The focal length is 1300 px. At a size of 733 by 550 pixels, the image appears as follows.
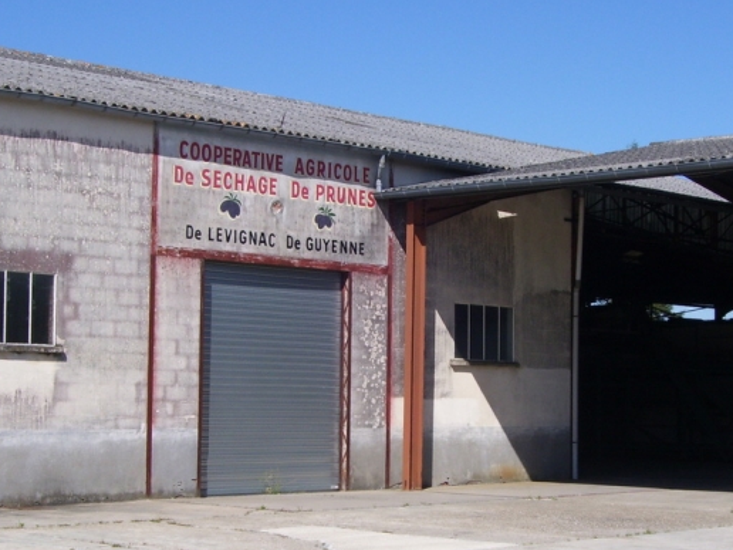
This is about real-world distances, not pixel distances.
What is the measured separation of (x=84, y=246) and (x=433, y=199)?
5888 mm

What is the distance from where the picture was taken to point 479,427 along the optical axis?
21.5 metres

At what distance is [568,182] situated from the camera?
1838 centimetres

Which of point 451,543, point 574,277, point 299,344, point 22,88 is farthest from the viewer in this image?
point 574,277

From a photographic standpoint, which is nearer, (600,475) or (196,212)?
(196,212)

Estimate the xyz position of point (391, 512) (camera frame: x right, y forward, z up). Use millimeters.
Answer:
(316, 16463, -3014)

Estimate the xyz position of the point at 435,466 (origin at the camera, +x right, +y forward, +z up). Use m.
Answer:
(1.11, 20.82, -3.08)

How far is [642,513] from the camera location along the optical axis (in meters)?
16.5

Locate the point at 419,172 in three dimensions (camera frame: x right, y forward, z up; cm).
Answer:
(86, 2098, 165)

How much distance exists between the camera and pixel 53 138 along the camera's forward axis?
55.6 ft

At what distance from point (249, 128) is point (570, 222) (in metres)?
7.25

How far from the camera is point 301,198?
763 inches

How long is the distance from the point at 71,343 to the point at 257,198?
3.63 m

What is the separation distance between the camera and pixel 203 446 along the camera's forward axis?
18.2 meters

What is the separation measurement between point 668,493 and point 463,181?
5826 mm

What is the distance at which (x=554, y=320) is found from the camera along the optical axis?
2293 cm

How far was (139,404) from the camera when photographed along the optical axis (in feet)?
57.2

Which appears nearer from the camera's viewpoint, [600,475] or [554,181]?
[554,181]

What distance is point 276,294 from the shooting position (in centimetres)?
1920

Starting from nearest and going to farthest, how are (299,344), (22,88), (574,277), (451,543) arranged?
(451,543)
(22,88)
(299,344)
(574,277)

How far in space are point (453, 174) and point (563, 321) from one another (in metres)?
3.65

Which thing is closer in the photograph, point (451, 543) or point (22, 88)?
point (451, 543)

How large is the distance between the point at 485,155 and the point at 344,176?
4.48 m
